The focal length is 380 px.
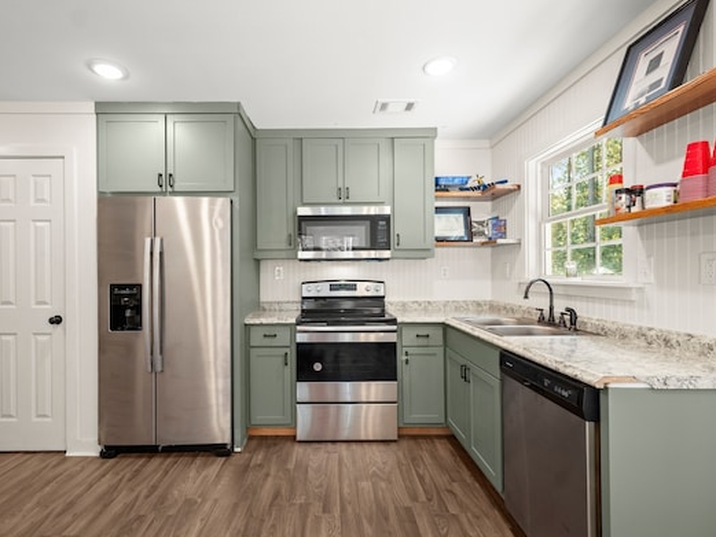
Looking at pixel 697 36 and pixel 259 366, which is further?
pixel 259 366

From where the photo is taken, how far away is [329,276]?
11.4 ft

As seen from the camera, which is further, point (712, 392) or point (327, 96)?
point (327, 96)

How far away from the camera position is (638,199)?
1731mm

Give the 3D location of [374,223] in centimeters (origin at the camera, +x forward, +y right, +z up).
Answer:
(317, 12, 37)

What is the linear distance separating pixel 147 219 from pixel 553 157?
2891 mm

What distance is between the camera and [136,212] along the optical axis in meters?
2.50

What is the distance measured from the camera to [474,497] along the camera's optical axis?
2.20 meters

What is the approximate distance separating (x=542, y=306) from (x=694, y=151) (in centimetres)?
149

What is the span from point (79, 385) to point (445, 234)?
3.15 metres

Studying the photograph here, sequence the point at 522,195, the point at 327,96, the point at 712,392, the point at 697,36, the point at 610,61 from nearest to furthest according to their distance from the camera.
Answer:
the point at 712,392, the point at 697,36, the point at 610,61, the point at 327,96, the point at 522,195

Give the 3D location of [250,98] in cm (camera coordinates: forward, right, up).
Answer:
(262, -76, 120)

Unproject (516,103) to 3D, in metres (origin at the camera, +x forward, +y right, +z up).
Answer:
(2.87, 1.13, 1.20)

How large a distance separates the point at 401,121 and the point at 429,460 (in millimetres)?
2554

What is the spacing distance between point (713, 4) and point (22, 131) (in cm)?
391

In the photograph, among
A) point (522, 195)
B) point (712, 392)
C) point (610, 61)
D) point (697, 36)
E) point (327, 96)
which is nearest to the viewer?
point (712, 392)

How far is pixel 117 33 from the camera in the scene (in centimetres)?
185

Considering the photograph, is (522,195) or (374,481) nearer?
(374,481)

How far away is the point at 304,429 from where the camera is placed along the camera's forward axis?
2836 millimetres

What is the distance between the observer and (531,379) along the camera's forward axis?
1696 mm

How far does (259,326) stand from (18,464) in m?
1.81

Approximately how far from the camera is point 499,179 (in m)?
3.49

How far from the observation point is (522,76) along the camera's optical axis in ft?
8.08
